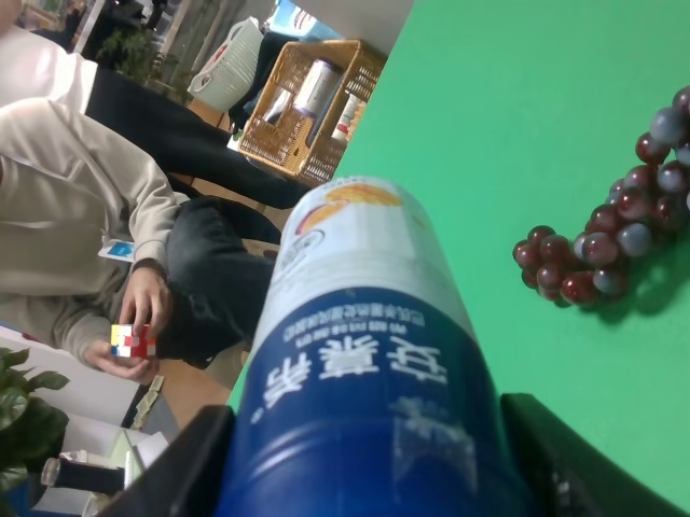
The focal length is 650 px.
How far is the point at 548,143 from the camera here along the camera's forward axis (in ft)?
1.453

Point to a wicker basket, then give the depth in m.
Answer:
[307,102], 1.084 m

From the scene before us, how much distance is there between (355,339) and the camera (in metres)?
0.100

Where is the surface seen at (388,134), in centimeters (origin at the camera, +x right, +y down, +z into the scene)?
(4.6, -12.5, 63.1)

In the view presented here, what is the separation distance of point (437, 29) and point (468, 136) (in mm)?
169

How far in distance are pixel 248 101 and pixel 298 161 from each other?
0.728ft

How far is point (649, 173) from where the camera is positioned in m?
0.320

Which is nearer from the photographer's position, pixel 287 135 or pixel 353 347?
pixel 353 347

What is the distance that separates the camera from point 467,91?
1.802 ft

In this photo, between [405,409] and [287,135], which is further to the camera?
[287,135]

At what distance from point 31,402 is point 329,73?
1669 mm

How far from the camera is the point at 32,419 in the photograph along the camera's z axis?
7.030ft

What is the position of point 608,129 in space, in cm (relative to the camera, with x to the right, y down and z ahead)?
(16.5, -8.2, 40.4)

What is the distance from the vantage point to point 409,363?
0.097m

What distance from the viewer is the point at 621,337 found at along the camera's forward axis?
33.8 cm

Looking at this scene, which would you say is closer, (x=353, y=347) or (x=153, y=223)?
(x=353, y=347)

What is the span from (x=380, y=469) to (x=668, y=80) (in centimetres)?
37.6

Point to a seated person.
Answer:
(98,238)

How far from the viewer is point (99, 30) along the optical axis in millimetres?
2913
